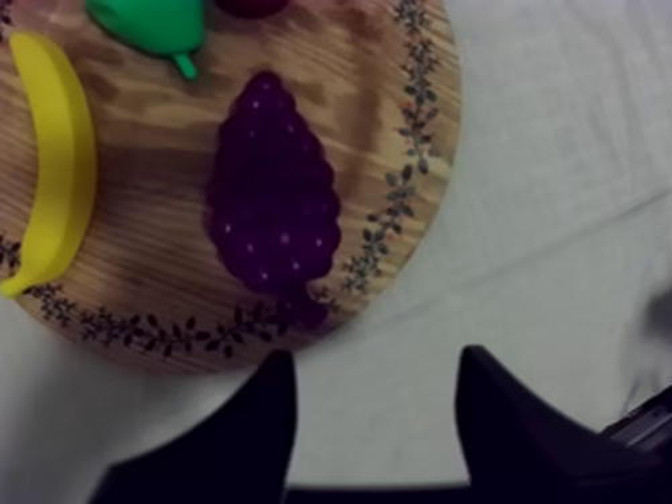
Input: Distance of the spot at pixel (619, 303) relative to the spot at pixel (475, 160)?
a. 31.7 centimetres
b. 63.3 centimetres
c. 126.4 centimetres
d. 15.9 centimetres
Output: d. 15.9 centimetres
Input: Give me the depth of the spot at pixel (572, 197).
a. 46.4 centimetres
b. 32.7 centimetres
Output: b. 32.7 centimetres
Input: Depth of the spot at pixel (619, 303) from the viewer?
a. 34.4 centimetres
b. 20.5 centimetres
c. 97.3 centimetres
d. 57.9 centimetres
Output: a. 34.4 centimetres
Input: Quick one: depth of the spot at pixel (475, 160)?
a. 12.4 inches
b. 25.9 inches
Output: a. 12.4 inches
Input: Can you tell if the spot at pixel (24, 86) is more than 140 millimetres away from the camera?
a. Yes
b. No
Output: a. Yes
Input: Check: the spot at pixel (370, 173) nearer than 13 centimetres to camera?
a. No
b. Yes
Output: a. No
